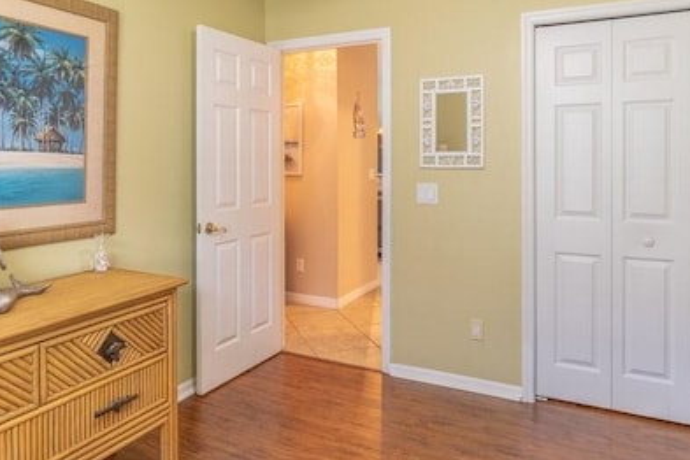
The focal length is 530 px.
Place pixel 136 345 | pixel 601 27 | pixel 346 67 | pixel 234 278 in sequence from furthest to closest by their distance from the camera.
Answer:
1. pixel 346 67
2. pixel 234 278
3. pixel 601 27
4. pixel 136 345

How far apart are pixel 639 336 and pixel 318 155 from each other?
2809 mm

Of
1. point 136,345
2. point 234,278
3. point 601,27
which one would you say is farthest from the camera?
point 234,278

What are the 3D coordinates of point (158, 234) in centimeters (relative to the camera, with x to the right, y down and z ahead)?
(-98, 1, 279)

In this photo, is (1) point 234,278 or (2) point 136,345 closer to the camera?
(2) point 136,345

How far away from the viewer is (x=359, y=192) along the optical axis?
16.4 feet

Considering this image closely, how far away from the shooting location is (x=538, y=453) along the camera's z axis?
96.7 inches

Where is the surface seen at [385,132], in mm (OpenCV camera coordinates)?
(241, -597, 3164)

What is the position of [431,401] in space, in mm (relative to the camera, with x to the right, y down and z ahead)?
(459, 906, 2975)

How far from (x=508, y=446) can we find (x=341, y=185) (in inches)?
104

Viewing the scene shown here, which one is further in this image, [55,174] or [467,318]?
[467,318]

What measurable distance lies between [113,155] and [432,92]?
1.76 metres

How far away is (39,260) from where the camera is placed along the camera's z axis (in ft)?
7.24

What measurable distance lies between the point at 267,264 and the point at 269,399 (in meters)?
0.85

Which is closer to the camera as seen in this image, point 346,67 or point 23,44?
point 23,44

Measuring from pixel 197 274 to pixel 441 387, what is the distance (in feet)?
5.00

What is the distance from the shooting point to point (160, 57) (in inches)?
106

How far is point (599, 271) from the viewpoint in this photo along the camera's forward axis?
9.17 feet

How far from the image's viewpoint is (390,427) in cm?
268

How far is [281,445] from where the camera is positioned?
2497 millimetres

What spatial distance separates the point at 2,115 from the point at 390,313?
2258 mm

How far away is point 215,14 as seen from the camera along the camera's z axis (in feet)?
9.95

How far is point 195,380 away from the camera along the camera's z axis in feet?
9.90
